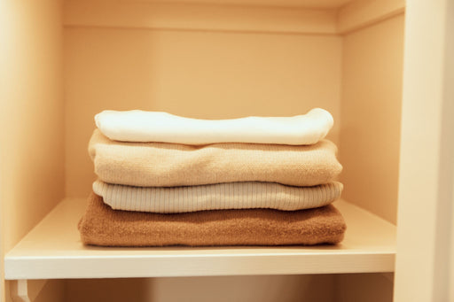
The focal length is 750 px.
Query: What would the brown folded blanket located at (209, 228) measure tip to tip? Use centimeters.
Result: 34.5 centimetres
Query: Which one's longer overall, the white shelf located at (111, 263) or the stack of folded clothing located at (212, 180)?
Result: The white shelf
